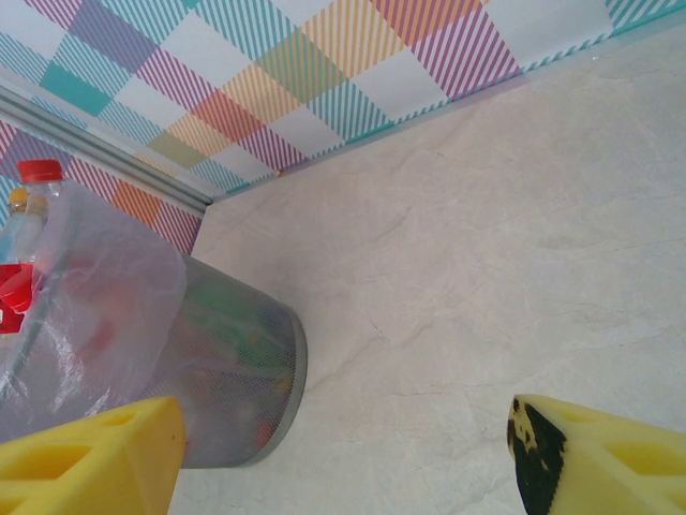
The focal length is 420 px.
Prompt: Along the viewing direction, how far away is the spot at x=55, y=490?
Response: Approx. 5.7 cm.

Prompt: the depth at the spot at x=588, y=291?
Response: Approx. 31.2 cm.

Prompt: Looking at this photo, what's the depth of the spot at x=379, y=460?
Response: Approx. 37.8 cm.

